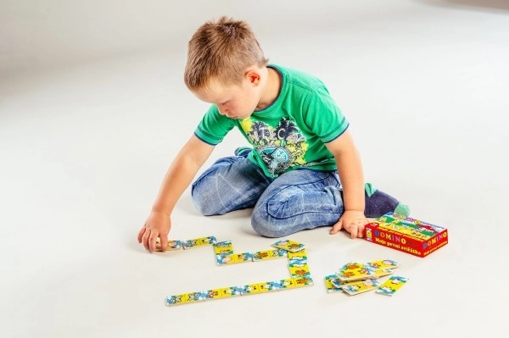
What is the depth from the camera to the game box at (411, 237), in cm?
234.4
